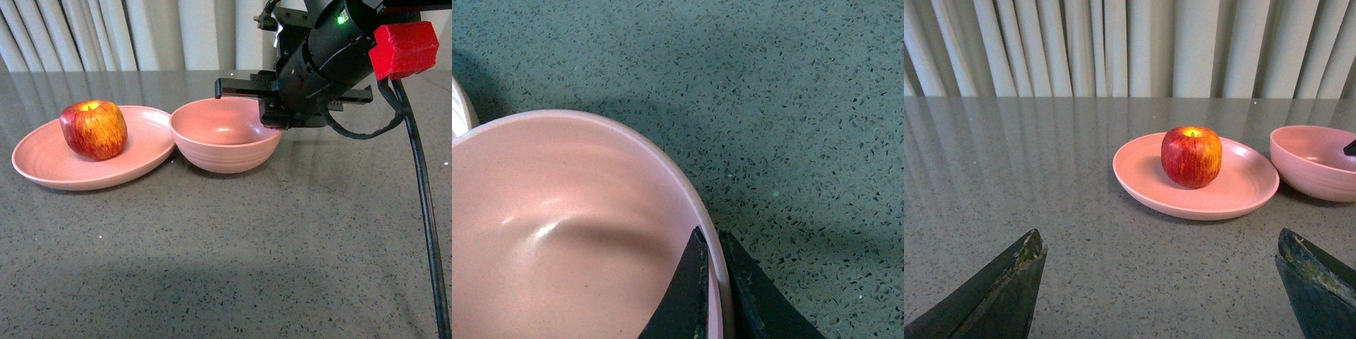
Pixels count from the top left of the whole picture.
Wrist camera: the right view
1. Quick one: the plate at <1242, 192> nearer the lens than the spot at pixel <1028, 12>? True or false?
true
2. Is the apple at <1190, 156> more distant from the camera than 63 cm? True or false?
false
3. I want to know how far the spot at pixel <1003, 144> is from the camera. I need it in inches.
roughly 17.9 in
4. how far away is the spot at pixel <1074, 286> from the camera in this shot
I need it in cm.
roughly 21.7 cm
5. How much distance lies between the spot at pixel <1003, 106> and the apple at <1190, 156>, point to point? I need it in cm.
roughly 50.4 cm
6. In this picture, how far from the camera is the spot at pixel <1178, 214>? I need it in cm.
roughly 27.1 cm
